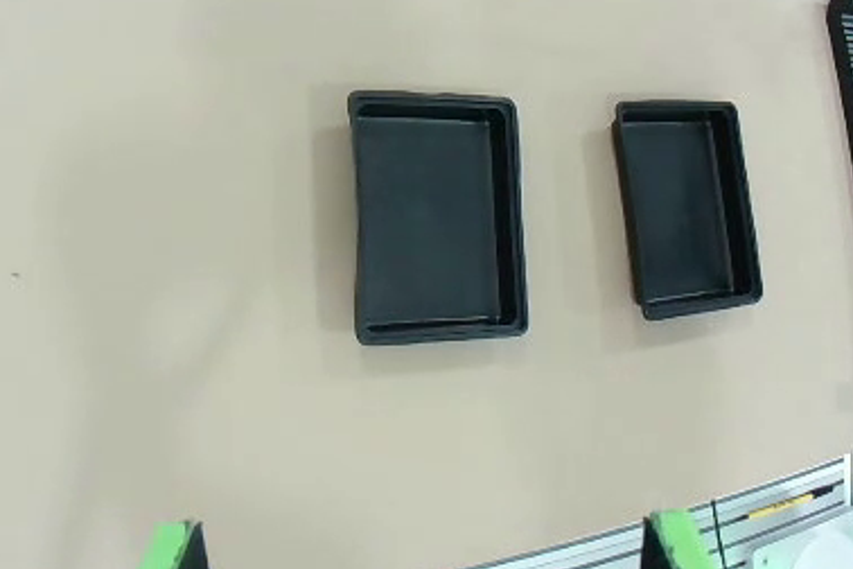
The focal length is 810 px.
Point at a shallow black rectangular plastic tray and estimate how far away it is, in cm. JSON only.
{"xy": [436, 159], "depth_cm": 64.5}
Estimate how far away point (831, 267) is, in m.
0.785
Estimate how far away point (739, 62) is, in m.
0.754
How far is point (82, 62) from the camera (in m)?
0.556
